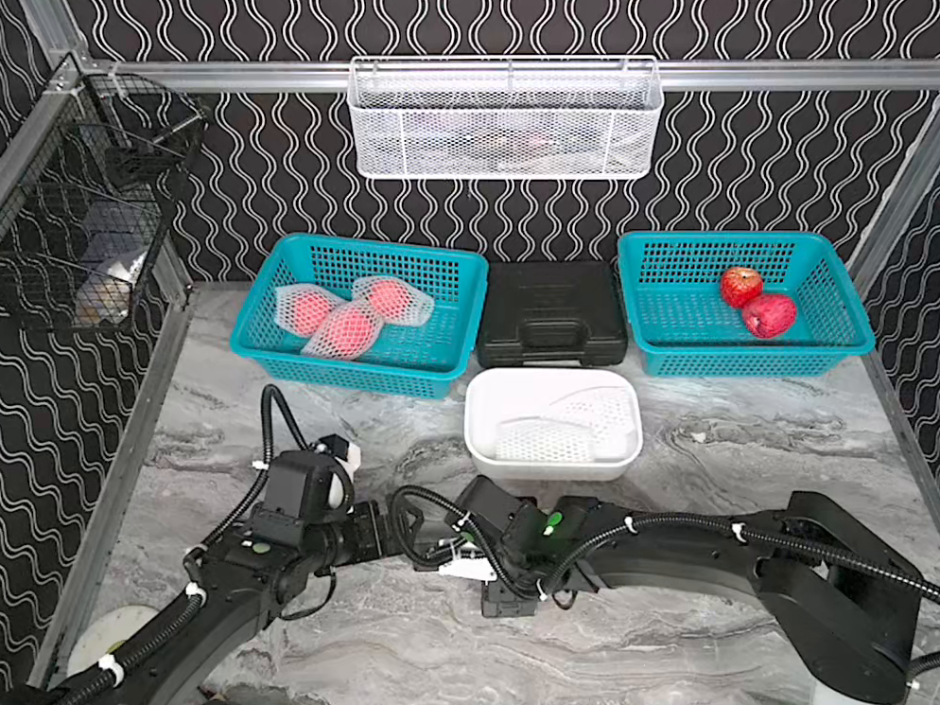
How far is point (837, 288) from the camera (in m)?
1.102
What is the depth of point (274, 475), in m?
0.683
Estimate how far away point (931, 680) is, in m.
0.831
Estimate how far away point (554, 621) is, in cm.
87.2
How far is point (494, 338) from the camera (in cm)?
107.7
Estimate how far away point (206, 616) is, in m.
0.545
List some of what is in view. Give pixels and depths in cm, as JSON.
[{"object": "netted apple", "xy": [301, 306], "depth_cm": 109.9}, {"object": "black plastic tool case", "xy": [536, 314], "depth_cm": 111.4}, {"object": "white plastic tub", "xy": [528, 423], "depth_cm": 98.3}]
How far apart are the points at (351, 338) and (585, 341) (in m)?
0.358
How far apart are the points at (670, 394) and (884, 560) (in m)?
0.593
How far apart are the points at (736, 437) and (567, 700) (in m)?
0.452
